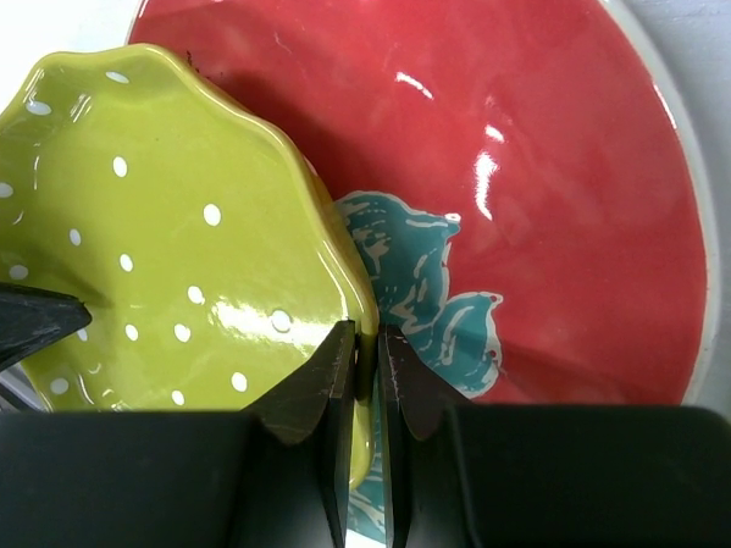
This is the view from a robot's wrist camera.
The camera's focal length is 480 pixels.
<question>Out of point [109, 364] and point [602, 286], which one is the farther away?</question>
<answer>Of point [109, 364] and point [602, 286], the one farther from the camera is point [109, 364].</answer>
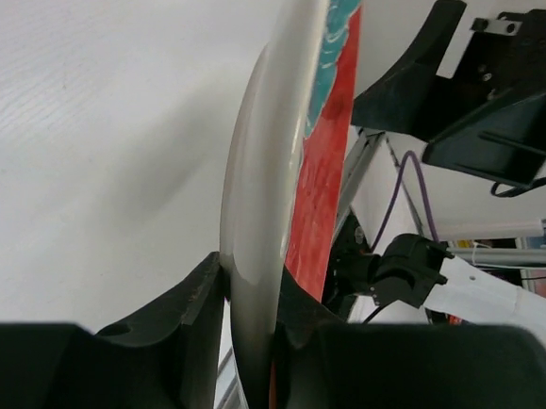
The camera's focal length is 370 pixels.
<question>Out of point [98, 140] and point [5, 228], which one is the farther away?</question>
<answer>Of point [98, 140] and point [5, 228], the one farther from the camera is point [98, 140].</answer>
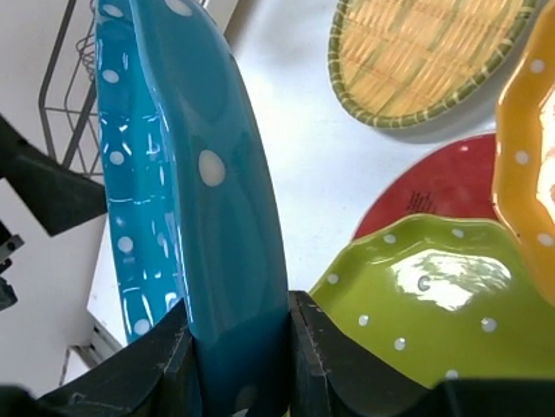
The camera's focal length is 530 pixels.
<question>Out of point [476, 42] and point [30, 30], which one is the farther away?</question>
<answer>Of point [476, 42] and point [30, 30], the one farther from the camera is point [30, 30].</answer>
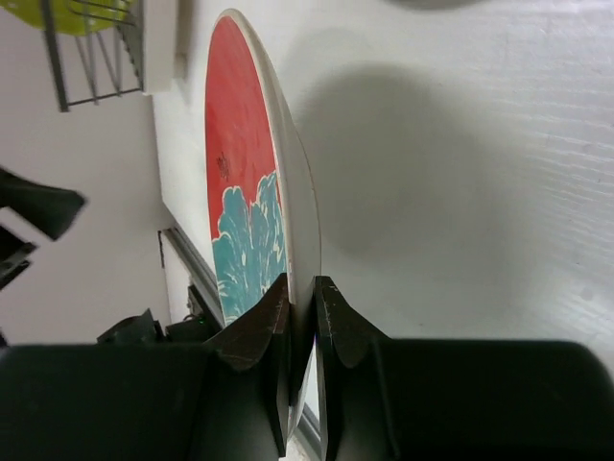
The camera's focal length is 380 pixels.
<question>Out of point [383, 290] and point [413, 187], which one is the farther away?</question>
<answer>Of point [383, 290] and point [413, 187], the one farther from the camera is point [383, 290].</answer>
